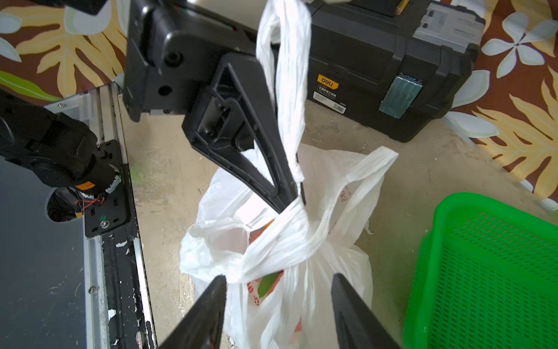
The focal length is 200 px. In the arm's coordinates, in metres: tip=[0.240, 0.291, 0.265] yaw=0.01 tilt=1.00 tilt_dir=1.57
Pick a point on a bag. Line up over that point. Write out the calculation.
Bag: pixel (305, 245)
Spot straight below the gripper: (276, 295)
Offset right in the image ≈ 0.013 m
Offset up in the image ≈ 0.018 m
Image right, in the arm's axes = (cos(yaw), sin(yaw)) = (cos(0.01), sin(0.01)) = (1.000, 0.010)
Image up, in the arm's axes = (-sin(yaw), cos(yaw)) = (-0.010, 1.000)
Move = offset right · image right + offset up · image up = 0.013 · (1.000, 0.010) + 0.018 · (-0.010, 1.000) = (0.013, 0.018) m
Target = tip + move = (0.240, 0.291) + (0.013, 0.018) = (0.253, 0.309) m
Length of the move = √(0.013² + 0.018²) = 0.022 m
Lined up before moving (within 0.02 m)? 0.022 ≥ 0.02, so no
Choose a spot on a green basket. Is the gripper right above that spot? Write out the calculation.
Green basket: pixel (483, 302)
Spot straight below the gripper: (276, 295)
Offset right in the image ≈ 0.323 m
Offset up in the image ≈ -0.008 m
Image right, in the arm's axes = (cos(yaw), sin(yaw)) = (cos(0.01), sin(0.01)) = (1.000, 0.010)
Image up, in the arm's axes = (-sin(yaw), cos(yaw)) = (-0.010, 1.000)
Move = offset right · image right + offset up · image up = 0.323 · (1.000, 0.010) + (-0.008) · (-0.010, 1.000) = (0.323, -0.005) m
Target = tip + move = (0.240, 0.291) + (0.323, -0.005) = (0.563, 0.286) m
Length of the move = √(0.323² + (-0.005)²) = 0.323 m
Lined up (within 0.02 m)? 0.323 ≥ 0.02, so no
